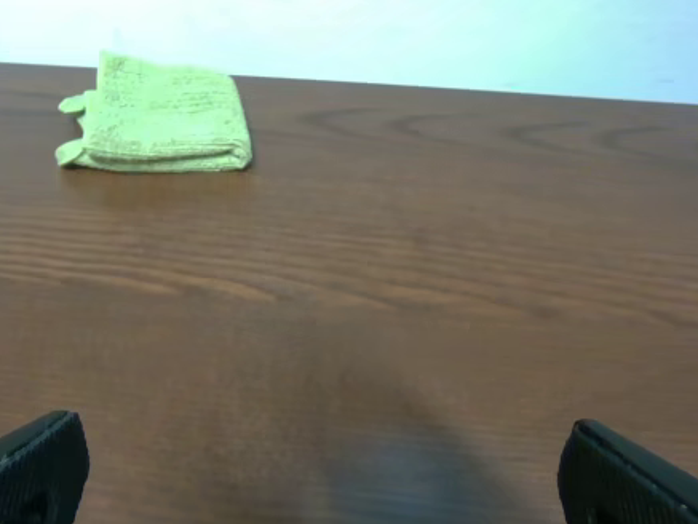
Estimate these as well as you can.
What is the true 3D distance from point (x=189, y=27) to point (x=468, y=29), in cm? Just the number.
31.3
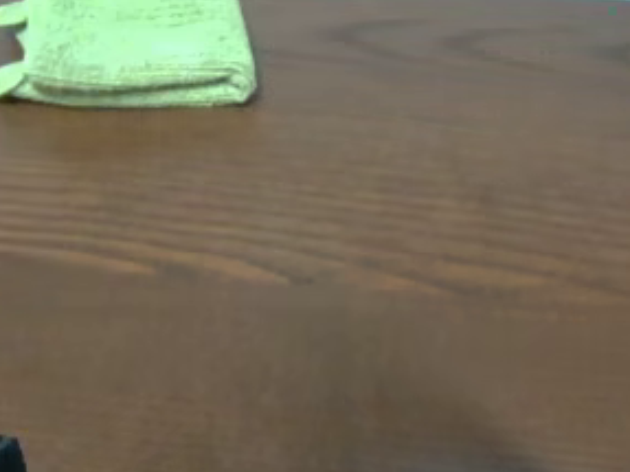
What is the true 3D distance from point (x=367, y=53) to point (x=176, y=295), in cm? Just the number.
25.0
